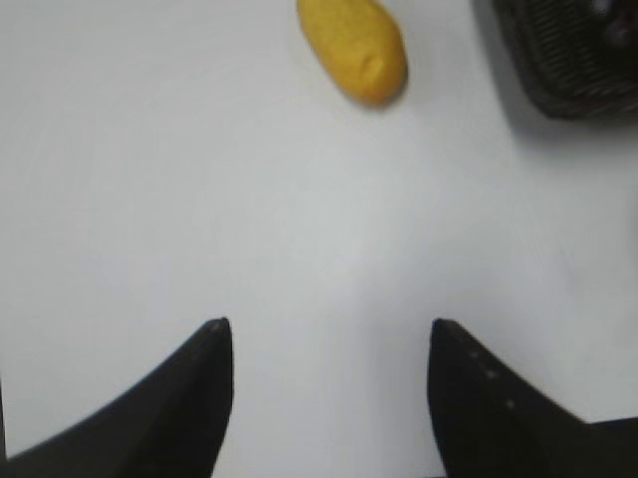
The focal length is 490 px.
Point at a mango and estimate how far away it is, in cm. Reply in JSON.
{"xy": [354, 49], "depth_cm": 33.4}
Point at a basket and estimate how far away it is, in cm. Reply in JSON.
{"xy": [557, 69], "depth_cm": 30.3}
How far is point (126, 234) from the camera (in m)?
0.391
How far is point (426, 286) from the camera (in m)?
0.352
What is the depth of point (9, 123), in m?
0.418
